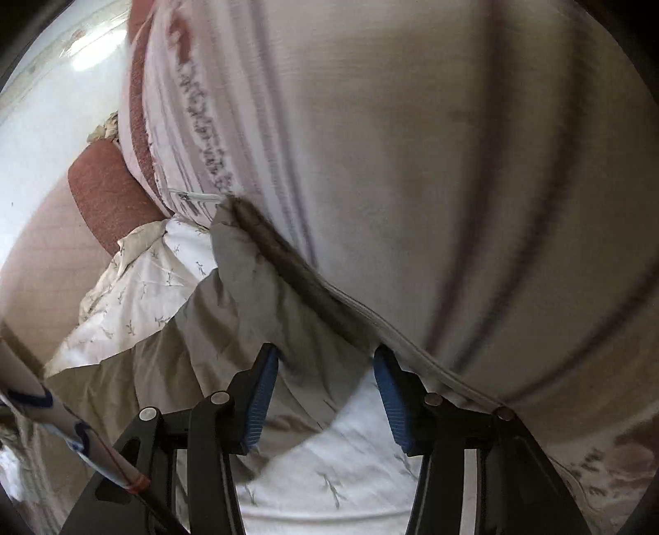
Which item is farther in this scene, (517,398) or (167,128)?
(167,128)

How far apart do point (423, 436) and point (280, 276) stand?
0.096 metres

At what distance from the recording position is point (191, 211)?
251mm

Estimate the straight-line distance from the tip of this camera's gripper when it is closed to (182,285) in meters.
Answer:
0.189

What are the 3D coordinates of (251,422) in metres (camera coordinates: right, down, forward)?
(-0.023, 0.044, 0.069)

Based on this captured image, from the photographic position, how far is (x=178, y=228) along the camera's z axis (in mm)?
297

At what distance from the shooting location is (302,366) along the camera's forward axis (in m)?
0.109

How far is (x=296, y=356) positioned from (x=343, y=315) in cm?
2.8

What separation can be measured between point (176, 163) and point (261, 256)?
17.6 centimetres

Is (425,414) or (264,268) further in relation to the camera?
(264,268)

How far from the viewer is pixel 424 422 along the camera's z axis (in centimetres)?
6.7

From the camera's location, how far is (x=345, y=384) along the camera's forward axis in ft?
0.366

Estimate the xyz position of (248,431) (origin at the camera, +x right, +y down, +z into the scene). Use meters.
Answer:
(-0.023, 0.045, 0.066)

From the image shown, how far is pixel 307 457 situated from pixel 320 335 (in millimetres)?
79

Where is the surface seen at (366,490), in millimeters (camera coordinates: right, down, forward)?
(23, 117, 107)

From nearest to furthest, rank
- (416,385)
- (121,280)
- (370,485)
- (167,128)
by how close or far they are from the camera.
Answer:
(416,385) < (370,485) < (167,128) < (121,280)

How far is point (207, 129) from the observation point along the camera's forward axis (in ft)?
0.395

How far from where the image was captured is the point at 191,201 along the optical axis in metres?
0.229

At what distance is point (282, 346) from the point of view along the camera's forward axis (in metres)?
0.111

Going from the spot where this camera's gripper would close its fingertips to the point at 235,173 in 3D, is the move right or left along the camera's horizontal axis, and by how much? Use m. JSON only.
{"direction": "left", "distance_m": 0.052}

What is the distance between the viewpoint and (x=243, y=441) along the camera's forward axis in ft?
0.199

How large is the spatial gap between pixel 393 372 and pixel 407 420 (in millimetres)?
25

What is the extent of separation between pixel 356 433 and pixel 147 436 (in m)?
0.111

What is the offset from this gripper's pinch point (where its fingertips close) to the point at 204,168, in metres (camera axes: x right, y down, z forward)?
(-0.093, -0.124, 0.032)

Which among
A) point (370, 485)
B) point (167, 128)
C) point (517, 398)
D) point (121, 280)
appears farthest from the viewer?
point (121, 280)

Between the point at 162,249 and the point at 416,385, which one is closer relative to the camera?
the point at 416,385

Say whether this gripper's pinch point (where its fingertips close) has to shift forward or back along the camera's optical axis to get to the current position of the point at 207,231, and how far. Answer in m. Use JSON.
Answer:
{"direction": "forward", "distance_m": 0.129}
